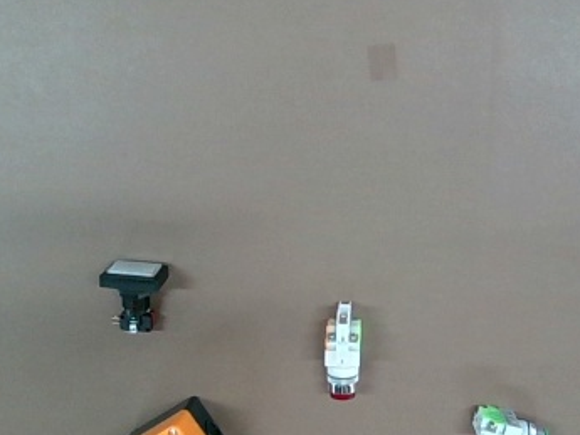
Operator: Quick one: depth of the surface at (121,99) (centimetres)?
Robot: 57.4 centimetres
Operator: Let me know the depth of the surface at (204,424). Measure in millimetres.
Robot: 586 millimetres
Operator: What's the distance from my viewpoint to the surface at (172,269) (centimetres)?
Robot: 59.2 centimetres
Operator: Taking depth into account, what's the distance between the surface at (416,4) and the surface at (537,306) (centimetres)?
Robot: 28.1 centimetres
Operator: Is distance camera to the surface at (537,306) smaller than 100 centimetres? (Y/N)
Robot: Y
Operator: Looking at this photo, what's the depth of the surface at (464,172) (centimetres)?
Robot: 54.6 centimetres
